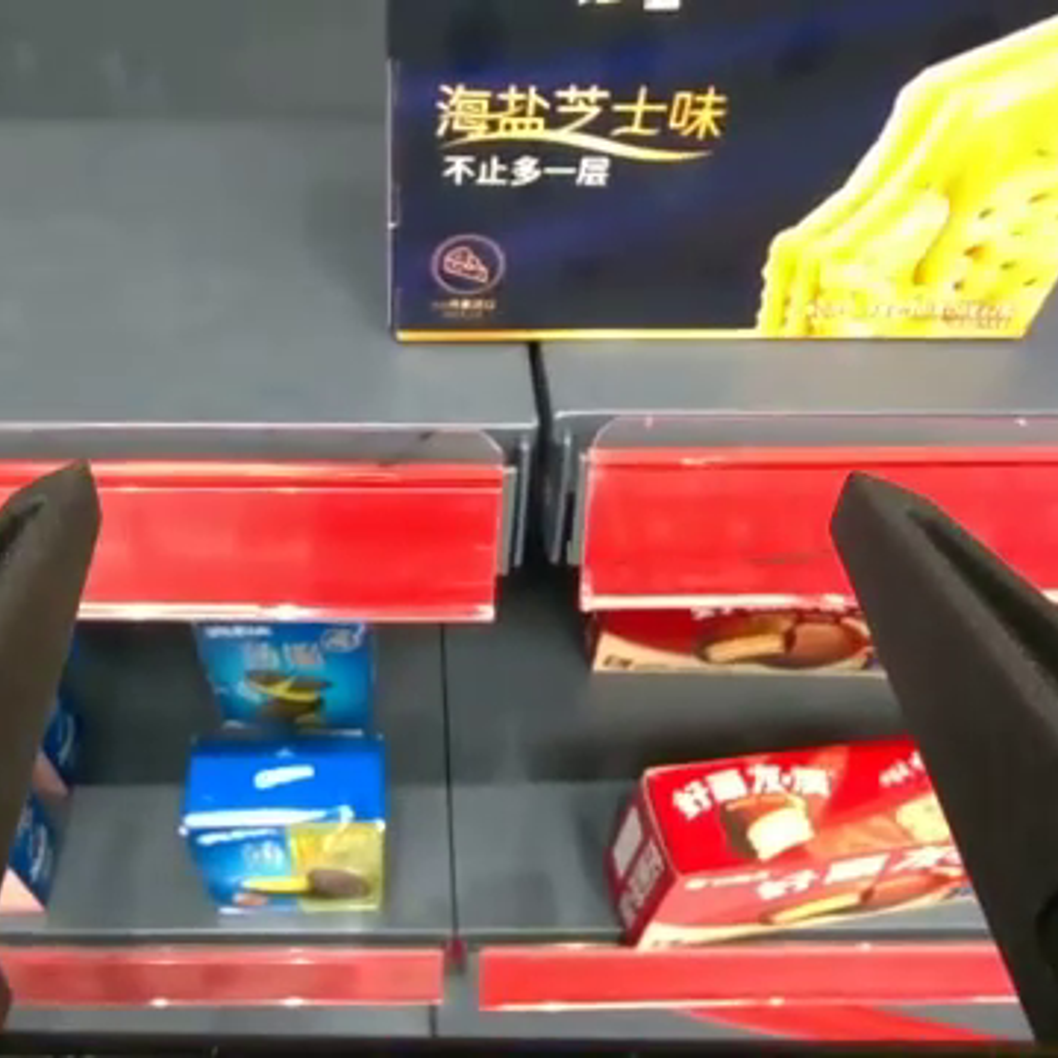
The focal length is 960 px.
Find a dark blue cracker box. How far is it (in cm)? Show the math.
Pixel: (280, 821)
Edges: (183, 826), (383, 822)
Apparent size = √((383 - 183)² + (826 - 822)²) = 200 px
Actual size ≈ 9.9 cm
Distance = focal length × actual size / apparent size = 960 × 9.9 / 200 = 47.5 cm
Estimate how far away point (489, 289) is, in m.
0.236
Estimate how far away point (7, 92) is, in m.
0.337
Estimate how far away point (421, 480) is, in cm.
22.6
